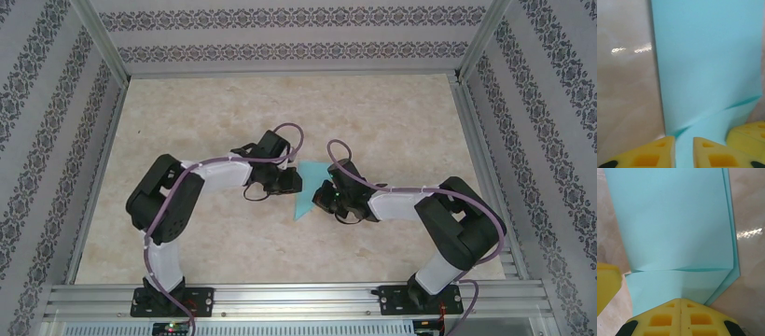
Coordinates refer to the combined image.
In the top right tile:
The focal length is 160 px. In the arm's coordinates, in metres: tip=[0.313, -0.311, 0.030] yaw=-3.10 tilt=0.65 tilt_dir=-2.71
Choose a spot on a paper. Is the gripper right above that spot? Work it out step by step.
Paper: at (706, 59)
Spot straight below the gripper: (671, 133)
Gap right in the image ≈ 0.027 m
Gap up in the image ≈ 0.047 m
Image right, in the arm's axes = (cos(yaw), sin(yaw)) = (cos(-3.10), sin(-3.10)) = (-0.999, -0.042)
Image up, in the arm's axes = (-sin(yaw), cos(yaw)) = (0.042, -0.999)
Move = gap right × image right + gap up × image up = 0.027 × (-0.999, -0.042) + 0.047 × (0.042, -0.999) = (-0.025, -0.048) m
New position = tip + move = (0.313, -0.311) + (-0.025, -0.048) = (0.288, -0.359) m
Distance to move = √((-0.025)² + (-0.048)²) = 0.054 m
Lined up (within 0.02 m)? 0.054 ≥ 0.02, so no
